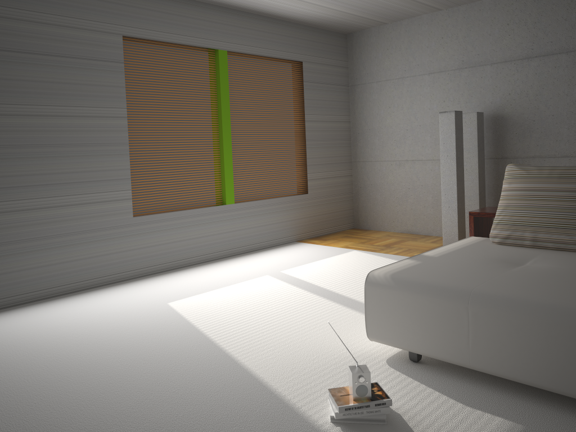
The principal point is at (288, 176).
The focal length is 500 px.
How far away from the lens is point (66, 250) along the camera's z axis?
15.9 feet

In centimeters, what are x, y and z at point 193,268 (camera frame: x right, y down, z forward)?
(-109, 106, 573)

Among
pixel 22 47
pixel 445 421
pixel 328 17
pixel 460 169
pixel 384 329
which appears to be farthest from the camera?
pixel 328 17

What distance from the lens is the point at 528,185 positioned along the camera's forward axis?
12.3 ft

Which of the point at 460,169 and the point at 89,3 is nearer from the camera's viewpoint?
the point at 89,3

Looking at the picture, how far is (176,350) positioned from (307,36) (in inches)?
206

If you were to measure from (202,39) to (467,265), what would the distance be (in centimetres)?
418

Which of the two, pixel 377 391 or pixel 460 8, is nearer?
pixel 377 391

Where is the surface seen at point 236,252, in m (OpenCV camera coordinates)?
(-0.66, 0.98, 6.36)

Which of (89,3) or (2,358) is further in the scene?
(89,3)

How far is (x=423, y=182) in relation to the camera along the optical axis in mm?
7199

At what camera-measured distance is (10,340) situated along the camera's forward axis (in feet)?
12.0

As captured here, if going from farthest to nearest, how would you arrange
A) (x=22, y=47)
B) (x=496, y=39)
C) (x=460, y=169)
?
1. (x=496, y=39)
2. (x=460, y=169)
3. (x=22, y=47)

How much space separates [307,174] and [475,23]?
3033 millimetres

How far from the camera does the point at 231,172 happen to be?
6303mm

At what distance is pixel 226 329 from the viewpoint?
12.1 ft

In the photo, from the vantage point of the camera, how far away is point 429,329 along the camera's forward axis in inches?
110

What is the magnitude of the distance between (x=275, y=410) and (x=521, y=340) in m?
1.26

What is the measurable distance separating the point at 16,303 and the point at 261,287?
7.35 ft

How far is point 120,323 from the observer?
12.8 ft

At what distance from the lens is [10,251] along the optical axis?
4496mm

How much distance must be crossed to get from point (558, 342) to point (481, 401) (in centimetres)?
49

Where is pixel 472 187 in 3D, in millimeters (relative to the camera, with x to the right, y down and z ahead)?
(2348, 137, 6318)
